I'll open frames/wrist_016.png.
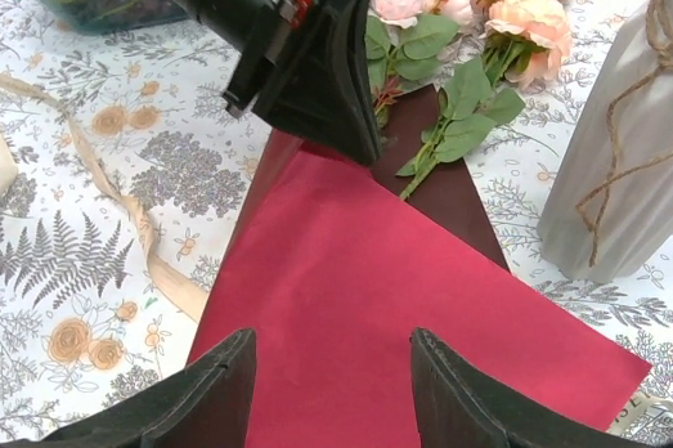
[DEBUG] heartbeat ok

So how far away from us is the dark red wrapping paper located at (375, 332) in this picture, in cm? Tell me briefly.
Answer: 35.4 cm from the camera.
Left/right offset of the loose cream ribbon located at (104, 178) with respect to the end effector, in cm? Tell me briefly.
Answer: Close to 23.0 cm to the left.
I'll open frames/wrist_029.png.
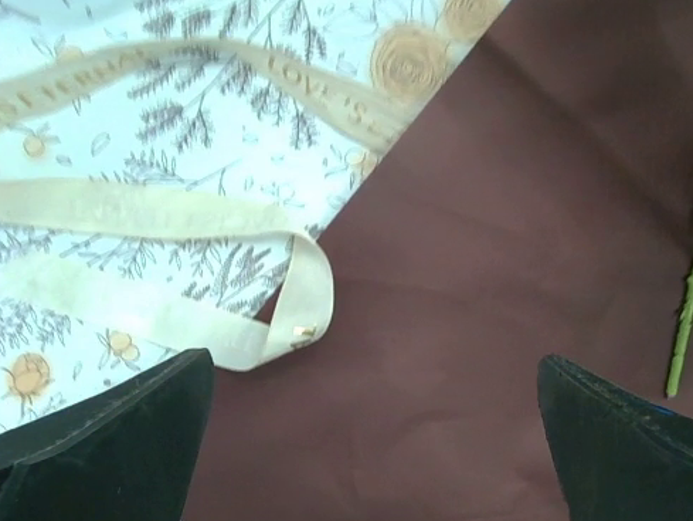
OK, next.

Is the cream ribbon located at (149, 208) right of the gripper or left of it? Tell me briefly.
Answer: Left, I think.
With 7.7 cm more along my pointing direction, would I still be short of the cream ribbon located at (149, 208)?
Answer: yes
